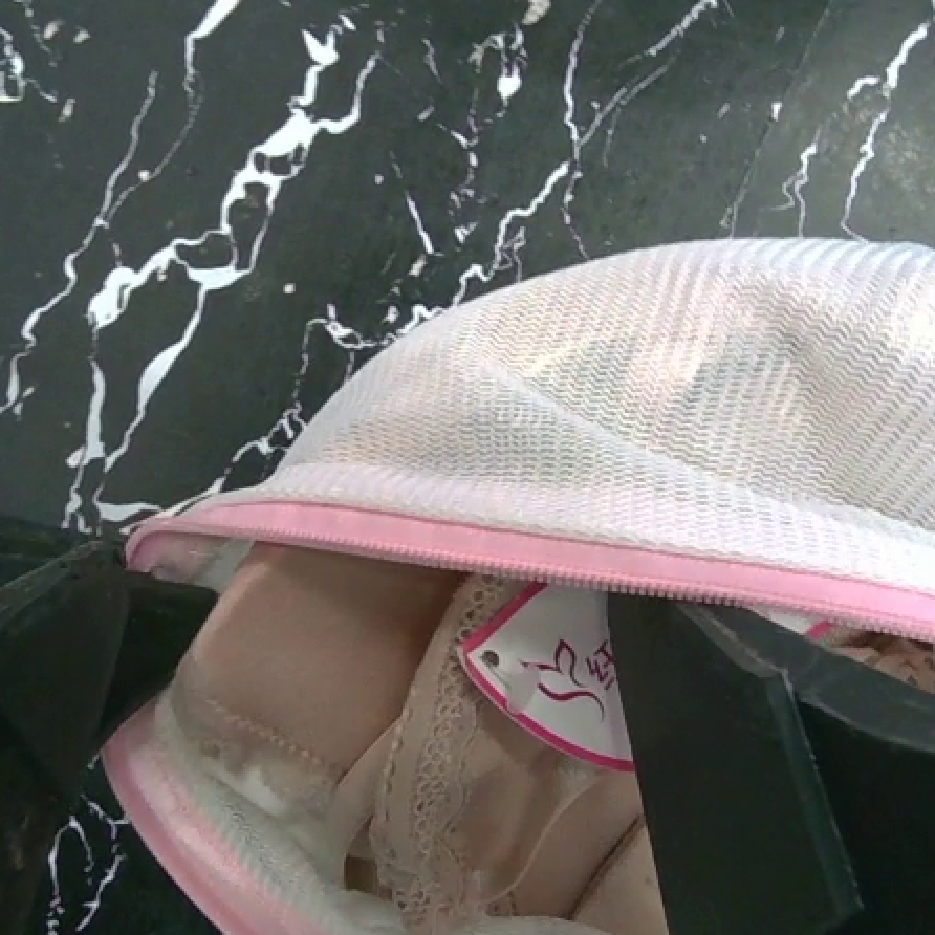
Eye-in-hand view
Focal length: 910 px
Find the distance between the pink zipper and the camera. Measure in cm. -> 13 cm.
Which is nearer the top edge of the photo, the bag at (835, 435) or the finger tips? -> The bag at (835, 435).
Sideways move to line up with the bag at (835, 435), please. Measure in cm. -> 7 cm to the right.
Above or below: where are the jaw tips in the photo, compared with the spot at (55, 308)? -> Below.
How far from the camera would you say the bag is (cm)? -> 13 cm.
